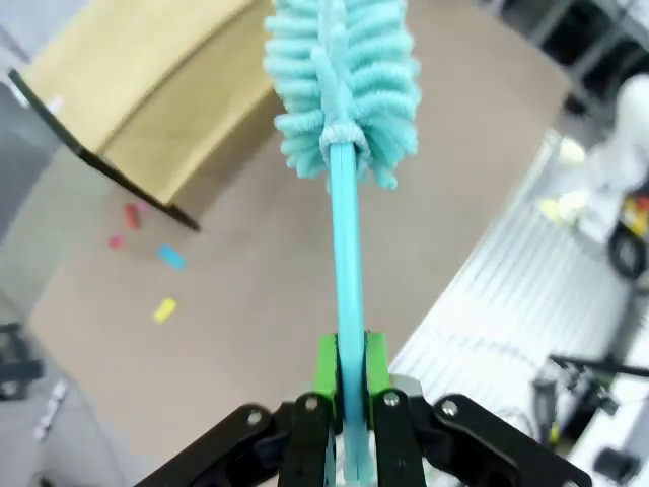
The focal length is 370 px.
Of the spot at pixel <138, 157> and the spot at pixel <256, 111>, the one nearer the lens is the spot at pixel <138, 157>.
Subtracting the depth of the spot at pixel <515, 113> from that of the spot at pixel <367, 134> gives -0.519 m.
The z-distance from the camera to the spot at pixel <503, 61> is 0.685 m.
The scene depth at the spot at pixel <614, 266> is 0.753 m.
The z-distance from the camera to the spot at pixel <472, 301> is 0.737 m.
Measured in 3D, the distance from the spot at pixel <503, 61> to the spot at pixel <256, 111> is 0.552 m.
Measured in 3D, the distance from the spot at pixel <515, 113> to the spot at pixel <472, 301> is 0.410 m.
